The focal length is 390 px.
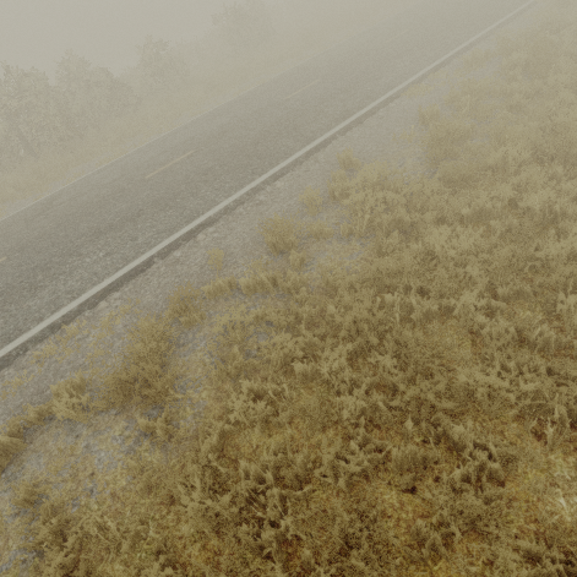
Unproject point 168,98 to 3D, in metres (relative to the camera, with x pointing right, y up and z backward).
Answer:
(-5.59, 8.80, -17.55)

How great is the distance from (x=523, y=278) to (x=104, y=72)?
21.9 meters

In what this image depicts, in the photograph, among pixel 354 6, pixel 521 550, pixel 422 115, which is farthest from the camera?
pixel 354 6

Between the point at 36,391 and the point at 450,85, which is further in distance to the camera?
the point at 450,85

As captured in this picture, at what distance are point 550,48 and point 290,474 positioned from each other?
1261cm

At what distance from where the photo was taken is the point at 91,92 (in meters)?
18.0

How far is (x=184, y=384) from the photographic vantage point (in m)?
5.20

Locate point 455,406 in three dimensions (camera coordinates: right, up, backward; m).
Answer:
(1.68, -1.19, -4.17)

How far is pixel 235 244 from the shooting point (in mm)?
7527

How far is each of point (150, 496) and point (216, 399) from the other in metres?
1.27

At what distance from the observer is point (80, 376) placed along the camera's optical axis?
213 inches

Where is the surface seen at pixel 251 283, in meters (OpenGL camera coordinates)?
(-0.60, 0.08, -6.16)

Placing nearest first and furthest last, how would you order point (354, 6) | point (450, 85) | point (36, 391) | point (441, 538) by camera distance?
1. point (441, 538)
2. point (36, 391)
3. point (450, 85)
4. point (354, 6)

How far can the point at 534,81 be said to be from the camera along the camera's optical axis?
931 cm

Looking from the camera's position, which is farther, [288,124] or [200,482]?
[288,124]

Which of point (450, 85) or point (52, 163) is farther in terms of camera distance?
point (52, 163)

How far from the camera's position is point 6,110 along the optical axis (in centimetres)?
1522

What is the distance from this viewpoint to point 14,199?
43.5ft

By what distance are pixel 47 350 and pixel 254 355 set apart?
3561 millimetres

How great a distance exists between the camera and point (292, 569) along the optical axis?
3560mm

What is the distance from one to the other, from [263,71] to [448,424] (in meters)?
19.4

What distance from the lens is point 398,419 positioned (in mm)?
4211

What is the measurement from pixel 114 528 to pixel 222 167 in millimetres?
8405
